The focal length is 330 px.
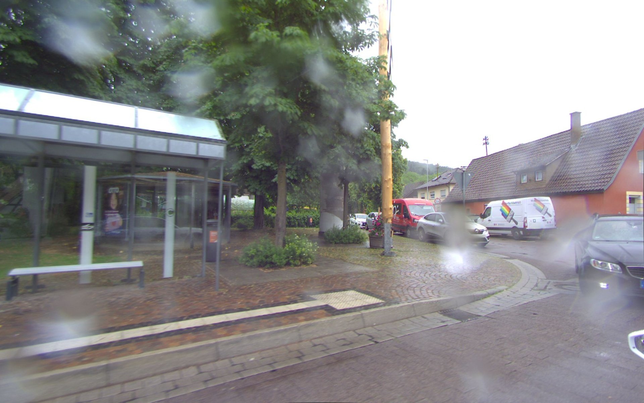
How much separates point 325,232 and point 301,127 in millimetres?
8083

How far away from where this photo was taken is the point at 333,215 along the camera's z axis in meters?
17.5

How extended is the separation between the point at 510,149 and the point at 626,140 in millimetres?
11715

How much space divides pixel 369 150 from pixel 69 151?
9.60 metres

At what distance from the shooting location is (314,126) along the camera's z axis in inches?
291

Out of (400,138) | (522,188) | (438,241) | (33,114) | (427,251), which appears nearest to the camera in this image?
(33,114)

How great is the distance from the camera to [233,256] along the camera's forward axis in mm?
9225

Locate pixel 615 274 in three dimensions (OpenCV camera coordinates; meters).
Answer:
(4.83, 1.13, 5.48)

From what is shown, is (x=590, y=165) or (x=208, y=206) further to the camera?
(x=590, y=165)

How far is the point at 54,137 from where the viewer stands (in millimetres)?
4632

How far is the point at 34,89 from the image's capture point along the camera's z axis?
5.07 meters

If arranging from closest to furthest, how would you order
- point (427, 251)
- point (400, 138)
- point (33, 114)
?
1. point (33, 114)
2. point (427, 251)
3. point (400, 138)

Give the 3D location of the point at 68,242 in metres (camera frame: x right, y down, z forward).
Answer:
(-9.02, 1.32, 11.65)

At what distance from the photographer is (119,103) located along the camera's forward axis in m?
5.59

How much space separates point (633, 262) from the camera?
5443 millimetres

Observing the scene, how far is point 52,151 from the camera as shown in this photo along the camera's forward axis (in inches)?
232

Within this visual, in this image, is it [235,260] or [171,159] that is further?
[235,260]

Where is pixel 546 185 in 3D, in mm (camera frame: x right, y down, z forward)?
(15891, -1259, 23674)

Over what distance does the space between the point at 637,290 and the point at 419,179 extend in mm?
68940

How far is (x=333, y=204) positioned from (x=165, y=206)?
11442mm

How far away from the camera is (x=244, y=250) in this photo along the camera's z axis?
8455 millimetres

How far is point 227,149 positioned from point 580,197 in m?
22.4

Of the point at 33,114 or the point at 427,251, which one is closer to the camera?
the point at 33,114
